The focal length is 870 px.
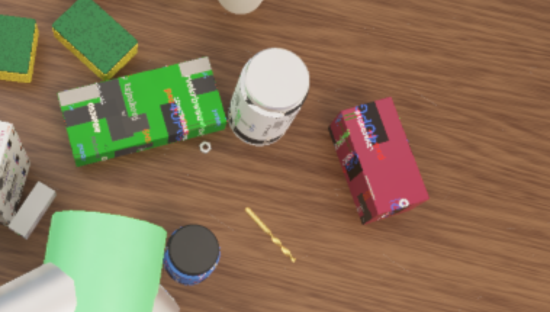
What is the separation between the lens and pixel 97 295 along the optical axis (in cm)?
74.3

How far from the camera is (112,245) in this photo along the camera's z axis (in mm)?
756

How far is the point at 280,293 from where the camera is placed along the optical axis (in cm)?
106.9

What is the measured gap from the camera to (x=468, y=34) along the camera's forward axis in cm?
119.5

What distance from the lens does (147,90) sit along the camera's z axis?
3.493ft

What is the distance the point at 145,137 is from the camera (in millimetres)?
1050

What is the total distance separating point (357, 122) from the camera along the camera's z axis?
1.06 metres

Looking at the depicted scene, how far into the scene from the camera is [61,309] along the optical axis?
732 mm
